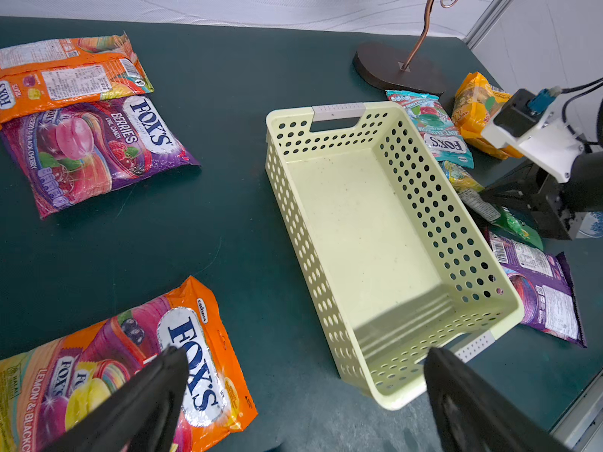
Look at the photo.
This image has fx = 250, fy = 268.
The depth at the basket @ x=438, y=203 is 0.346 m.
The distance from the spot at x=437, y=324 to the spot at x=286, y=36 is 0.525 m.
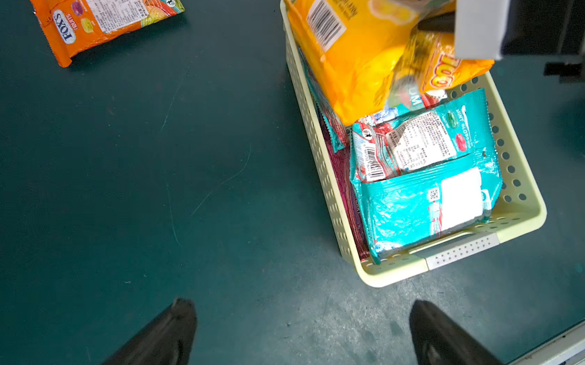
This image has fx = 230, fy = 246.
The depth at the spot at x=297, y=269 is 0.279 m.
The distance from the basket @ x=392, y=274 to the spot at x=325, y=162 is 0.111 m.
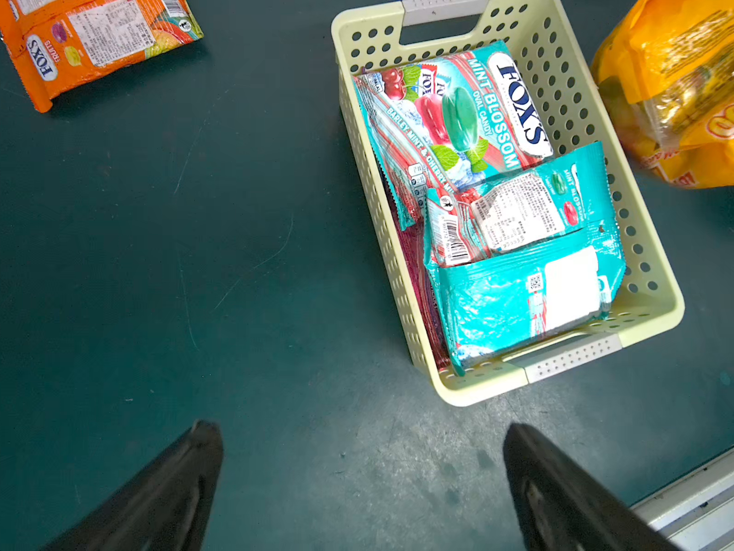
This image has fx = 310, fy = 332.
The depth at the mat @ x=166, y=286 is 0.271 m.
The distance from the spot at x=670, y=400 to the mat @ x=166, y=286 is 0.494 m.
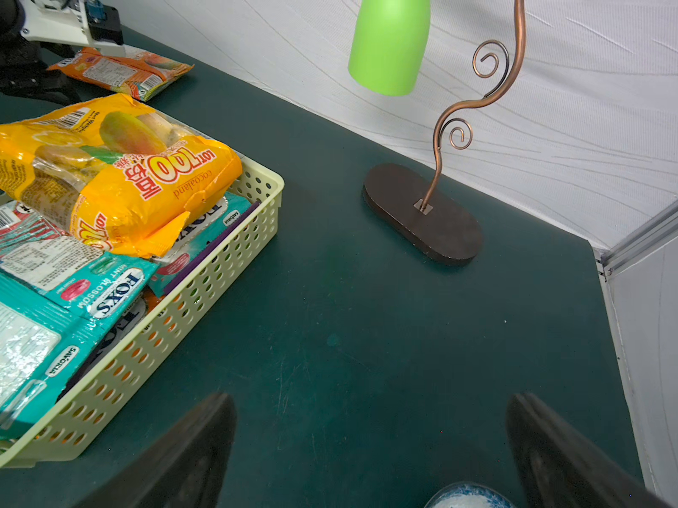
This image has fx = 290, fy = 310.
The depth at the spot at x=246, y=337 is 0.327 m.
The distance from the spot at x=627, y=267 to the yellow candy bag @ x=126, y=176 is 0.788 m.
